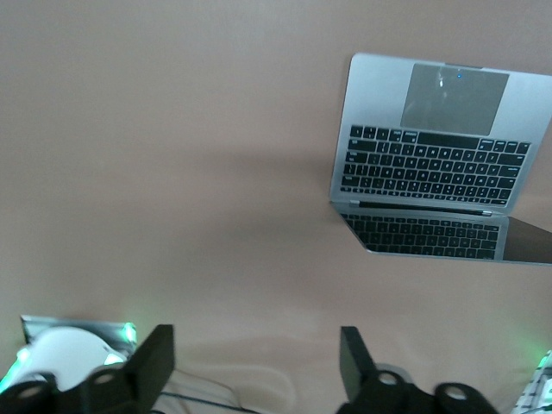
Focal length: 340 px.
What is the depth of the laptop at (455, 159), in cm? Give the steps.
Actual size ≈ 30.1 cm
Endpoints: (336, 150), (530, 165)
Size in the image = sqrt((530 - 336)^2 + (165 - 150)^2) = 195 px
Distance from the camera = focal length * actual size / size in the image = 340 * 30.1 / 195 = 52.5 cm
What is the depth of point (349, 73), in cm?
44.3
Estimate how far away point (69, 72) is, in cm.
43.3
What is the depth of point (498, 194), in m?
0.523
